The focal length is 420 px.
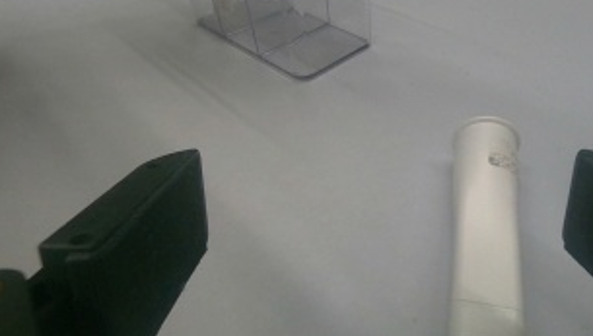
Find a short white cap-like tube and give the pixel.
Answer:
[485, 243]

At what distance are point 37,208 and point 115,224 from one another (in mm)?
157

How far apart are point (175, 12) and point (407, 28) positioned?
0.18 m

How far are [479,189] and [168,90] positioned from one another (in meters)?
0.18

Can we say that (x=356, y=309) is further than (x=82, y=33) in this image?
No

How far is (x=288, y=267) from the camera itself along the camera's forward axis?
156 millimetres

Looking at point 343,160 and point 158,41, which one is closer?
point 343,160

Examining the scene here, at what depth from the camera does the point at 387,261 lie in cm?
15.1

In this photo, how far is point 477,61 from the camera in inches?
9.17

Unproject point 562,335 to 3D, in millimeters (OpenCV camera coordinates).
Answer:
(81, 51, 123)

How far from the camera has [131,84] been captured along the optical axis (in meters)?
0.26

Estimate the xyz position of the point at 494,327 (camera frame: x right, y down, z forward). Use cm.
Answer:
(5.2, 4.2, 10.9)

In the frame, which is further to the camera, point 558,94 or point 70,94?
point 70,94

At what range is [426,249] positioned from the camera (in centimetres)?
15.2

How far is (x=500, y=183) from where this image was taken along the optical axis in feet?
0.46

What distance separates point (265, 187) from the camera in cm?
18.5

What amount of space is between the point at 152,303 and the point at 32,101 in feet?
0.77

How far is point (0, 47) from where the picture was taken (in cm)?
32.0
